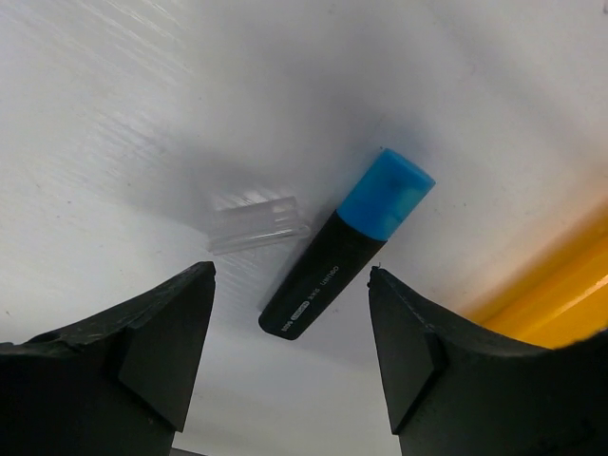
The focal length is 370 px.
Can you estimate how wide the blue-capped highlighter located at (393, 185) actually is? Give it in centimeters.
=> 2.6 cm
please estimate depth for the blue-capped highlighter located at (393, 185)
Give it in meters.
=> 0.146 m
